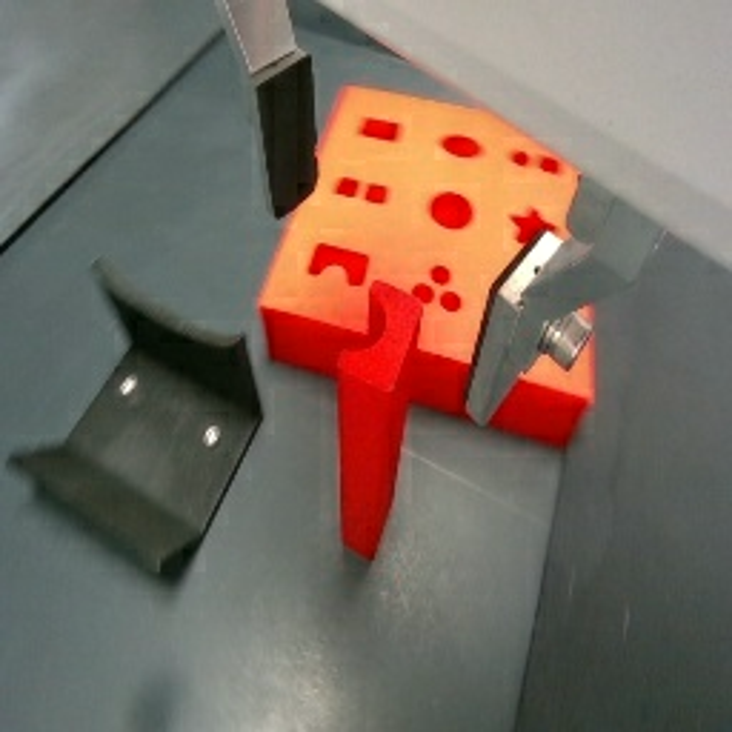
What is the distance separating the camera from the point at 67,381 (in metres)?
0.35

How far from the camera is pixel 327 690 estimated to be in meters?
0.26

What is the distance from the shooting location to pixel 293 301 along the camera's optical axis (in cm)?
31.7

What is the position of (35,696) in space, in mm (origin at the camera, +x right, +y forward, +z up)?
(-183, 252, -141)

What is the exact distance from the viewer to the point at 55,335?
0.37m

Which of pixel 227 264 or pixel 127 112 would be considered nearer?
pixel 227 264

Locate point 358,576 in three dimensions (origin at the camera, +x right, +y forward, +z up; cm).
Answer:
(0.1, 28.4, -10.1)

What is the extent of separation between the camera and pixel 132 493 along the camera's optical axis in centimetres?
29.5

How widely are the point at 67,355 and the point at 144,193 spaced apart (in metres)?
0.15

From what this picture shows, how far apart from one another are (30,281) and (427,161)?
1.184 ft

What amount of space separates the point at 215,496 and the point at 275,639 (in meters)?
0.08

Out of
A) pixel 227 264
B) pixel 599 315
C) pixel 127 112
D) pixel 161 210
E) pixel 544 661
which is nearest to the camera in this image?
pixel 544 661

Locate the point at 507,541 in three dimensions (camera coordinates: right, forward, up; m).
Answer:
(0.099, 0.294, -0.087)

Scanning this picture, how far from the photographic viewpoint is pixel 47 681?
25.5 centimetres

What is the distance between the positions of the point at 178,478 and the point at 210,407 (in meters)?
0.04

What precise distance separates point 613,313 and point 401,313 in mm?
251

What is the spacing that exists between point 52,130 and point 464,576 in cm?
49.0

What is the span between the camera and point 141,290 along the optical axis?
1.276 ft

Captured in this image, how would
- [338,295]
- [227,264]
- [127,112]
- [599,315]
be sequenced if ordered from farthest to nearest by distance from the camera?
1. [127,112]
2. [227,264]
3. [599,315]
4. [338,295]

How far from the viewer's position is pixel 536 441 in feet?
1.07

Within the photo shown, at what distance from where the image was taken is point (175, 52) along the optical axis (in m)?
0.54
